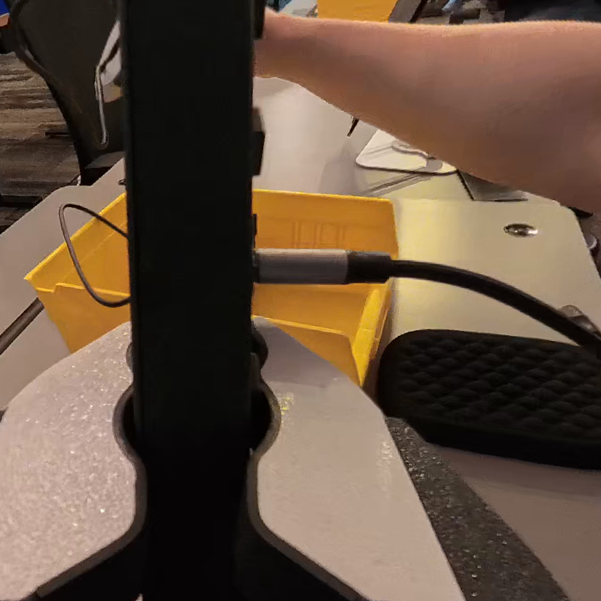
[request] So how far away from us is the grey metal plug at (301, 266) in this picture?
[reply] About 4.5 inches.
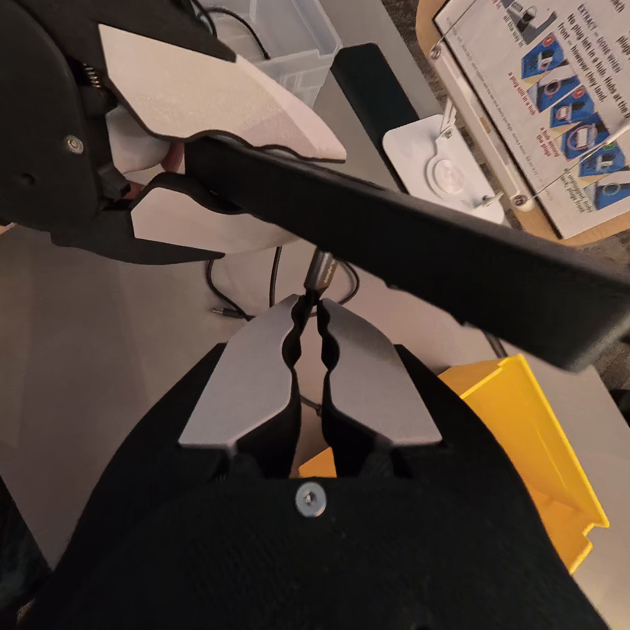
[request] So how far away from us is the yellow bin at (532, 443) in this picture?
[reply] About 13.1 inches.
